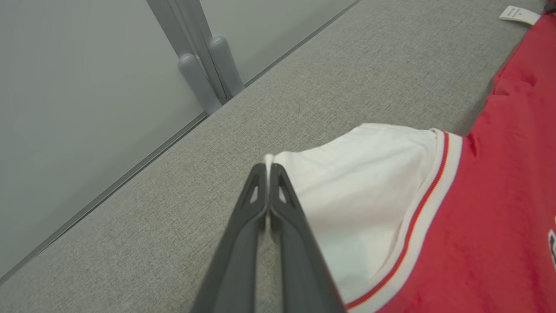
Query: distance from camera to pixel (508, 304)? Answer in metres. Number only.
Result: 0.147
Query: whether pixel (381, 104) is farther from the viewer than pixel (376, 51)
Result: no
Query: Does pixel (453, 298) appear closer to the camera than pixel (42, 15) in this picture?
Result: yes
Query: Based on this photo, what's the distance between pixel (42, 15) and pixel (311, 141)? Answer in metres. Number only.
Result: 0.358
Query: Let me know the depth of pixel (519, 179). Answer in metres. Number only.
Result: 0.178
Query: distance camera pixel (311, 141)
Answer in metres. Number only.
Result: 0.216
